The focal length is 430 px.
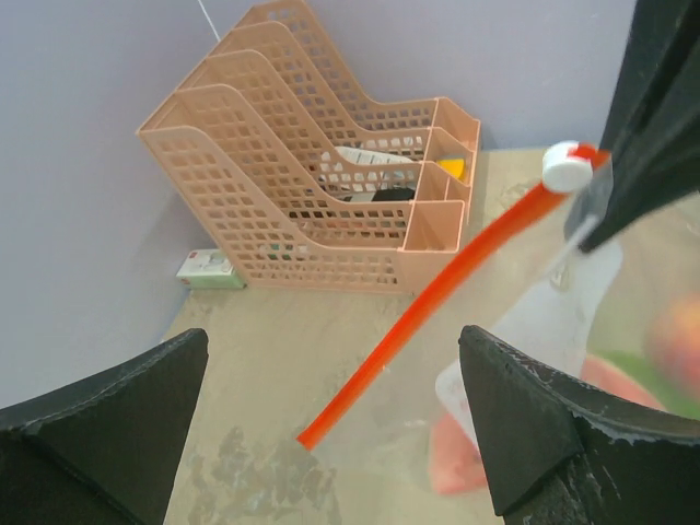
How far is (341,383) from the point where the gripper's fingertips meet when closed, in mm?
373

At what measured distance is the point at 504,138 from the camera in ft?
2.385

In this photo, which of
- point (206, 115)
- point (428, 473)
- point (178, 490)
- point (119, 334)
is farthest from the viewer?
point (119, 334)

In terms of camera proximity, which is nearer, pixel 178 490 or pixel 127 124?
pixel 178 490

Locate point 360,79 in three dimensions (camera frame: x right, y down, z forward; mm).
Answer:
(8, -315, 716)

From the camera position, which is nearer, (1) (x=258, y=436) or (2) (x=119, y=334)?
(1) (x=258, y=436)

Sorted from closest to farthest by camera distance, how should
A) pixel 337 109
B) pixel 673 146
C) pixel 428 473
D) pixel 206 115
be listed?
pixel 673 146 → pixel 428 473 → pixel 206 115 → pixel 337 109

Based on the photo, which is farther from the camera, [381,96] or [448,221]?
[381,96]

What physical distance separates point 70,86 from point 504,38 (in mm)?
580

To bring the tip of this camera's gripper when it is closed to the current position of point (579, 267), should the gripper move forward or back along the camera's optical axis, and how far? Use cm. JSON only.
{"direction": "forward", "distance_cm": 3.6}

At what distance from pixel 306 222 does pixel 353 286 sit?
0.124 metres

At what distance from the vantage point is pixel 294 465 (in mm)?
457

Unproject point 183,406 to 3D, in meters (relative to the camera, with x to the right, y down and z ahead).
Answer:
(-0.052, 0.042, 0.126)

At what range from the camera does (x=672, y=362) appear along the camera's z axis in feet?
1.381

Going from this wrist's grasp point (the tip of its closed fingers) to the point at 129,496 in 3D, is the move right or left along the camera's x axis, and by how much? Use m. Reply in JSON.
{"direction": "left", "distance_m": 0.043}

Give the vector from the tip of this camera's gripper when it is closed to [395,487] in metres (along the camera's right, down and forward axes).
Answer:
(0.047, 0.193, 0.269)

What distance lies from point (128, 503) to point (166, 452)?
0.020m

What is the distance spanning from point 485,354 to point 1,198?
0.527 metres

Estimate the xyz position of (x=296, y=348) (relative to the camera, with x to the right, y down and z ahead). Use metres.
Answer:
(-0.076, 0.107, 0.554)

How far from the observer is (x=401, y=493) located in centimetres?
41.2

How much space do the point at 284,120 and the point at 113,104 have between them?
227 mm

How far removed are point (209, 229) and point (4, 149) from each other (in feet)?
0.733

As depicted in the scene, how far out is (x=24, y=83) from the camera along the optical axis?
46.1 centimetres

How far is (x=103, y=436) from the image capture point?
86mm

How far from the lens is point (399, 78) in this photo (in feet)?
2.282

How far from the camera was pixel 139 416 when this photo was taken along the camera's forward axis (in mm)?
101

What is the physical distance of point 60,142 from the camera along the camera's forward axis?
49.7 cm
